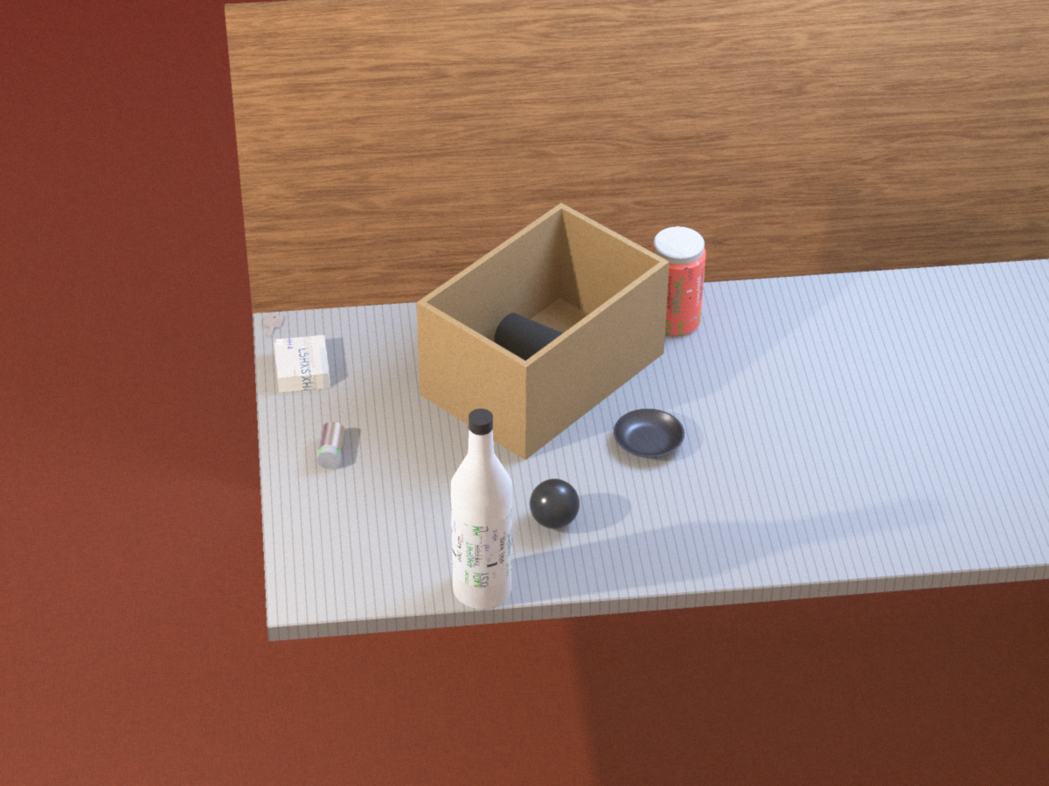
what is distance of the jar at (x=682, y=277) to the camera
approximately 3.42 m
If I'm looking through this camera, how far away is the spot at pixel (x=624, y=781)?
approximately 3.79 m
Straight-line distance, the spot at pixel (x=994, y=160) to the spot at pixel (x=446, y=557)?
approximately 1.31 m
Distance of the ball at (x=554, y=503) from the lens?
approximately 3.17 m
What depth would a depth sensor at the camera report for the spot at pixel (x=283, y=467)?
approximately 3.30 m
